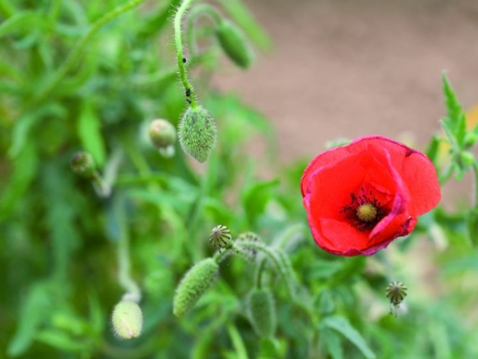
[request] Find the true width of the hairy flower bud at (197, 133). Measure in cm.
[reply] 1.5 cm
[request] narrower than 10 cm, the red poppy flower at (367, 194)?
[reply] yes
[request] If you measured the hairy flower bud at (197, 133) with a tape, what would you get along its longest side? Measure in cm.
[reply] 2.2 cm
